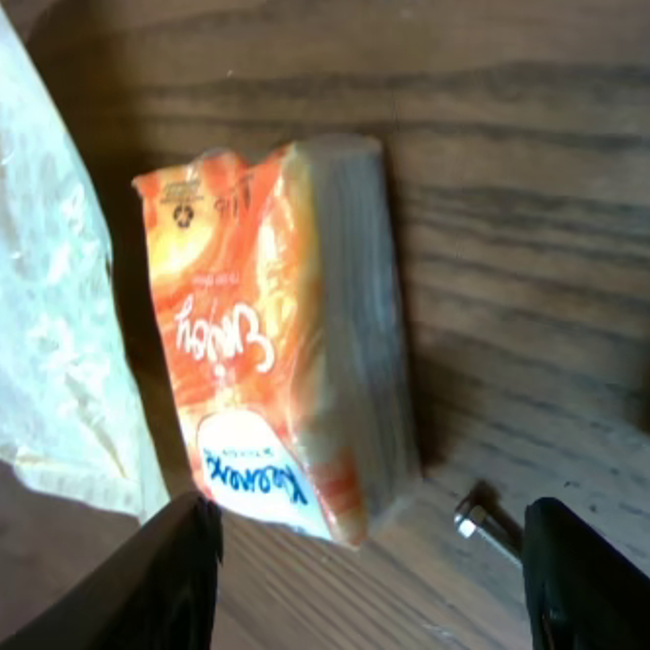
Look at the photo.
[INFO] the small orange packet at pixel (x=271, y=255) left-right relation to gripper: Left.
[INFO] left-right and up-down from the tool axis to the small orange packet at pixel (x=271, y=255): Left: 20 mm, up: 32 mm.
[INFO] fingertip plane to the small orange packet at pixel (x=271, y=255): 30 mm.
